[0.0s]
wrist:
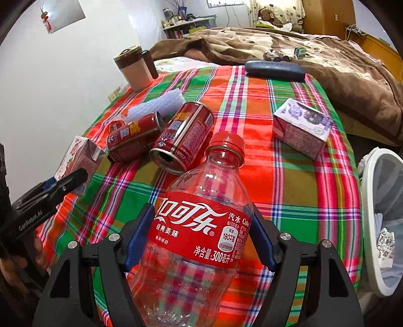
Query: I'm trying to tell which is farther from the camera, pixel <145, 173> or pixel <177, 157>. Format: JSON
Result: {"value": "pixel <145, 173>"}
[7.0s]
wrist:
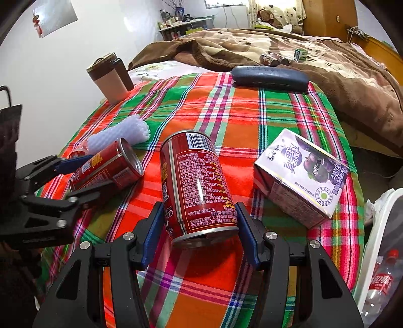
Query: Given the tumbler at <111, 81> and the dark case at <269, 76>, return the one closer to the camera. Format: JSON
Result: {"value": "dark case"}
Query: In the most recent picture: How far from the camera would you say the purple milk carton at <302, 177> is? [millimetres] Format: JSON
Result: {"value_mm": 90}
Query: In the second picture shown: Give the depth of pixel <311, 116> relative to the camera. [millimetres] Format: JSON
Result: {"value_mm": 164}
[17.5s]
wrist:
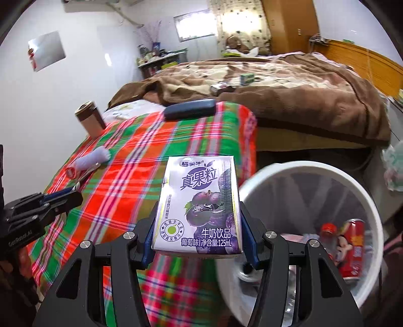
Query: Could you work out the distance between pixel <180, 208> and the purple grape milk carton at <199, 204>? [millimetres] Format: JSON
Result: {"value_mm": 12}
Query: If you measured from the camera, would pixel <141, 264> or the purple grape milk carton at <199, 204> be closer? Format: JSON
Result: {"value": "pixel <141, 264>"}
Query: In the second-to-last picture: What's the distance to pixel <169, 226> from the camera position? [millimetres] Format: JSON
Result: {"value_mm": 89}
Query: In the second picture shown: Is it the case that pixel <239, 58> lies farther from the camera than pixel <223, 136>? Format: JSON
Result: {"value": true}
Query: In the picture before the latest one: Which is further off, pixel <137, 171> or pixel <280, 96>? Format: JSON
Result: {"value": "pixel <280, 96>"}
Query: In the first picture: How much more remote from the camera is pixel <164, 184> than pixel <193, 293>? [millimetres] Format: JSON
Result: {"value_mm": 121}
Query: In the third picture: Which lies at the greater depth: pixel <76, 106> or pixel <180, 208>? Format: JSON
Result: {"value": "pixel <76, 106>"}
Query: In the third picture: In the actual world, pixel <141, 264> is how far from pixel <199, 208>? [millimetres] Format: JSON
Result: {"value_mm": 46}
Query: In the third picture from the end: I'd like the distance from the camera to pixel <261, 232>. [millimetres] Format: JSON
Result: {"value_mm": 78}
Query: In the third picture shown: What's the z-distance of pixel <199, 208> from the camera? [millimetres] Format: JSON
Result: {"value_mm": 89}
